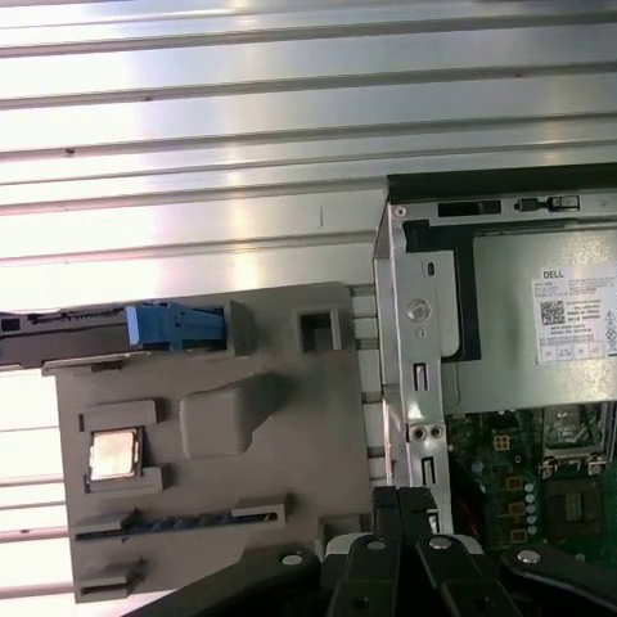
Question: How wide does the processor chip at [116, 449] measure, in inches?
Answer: 1.3

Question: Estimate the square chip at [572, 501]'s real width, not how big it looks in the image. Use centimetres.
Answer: 4.0

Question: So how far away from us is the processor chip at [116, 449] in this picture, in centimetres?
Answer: 35.5

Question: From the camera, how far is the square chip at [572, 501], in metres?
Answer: 0.358

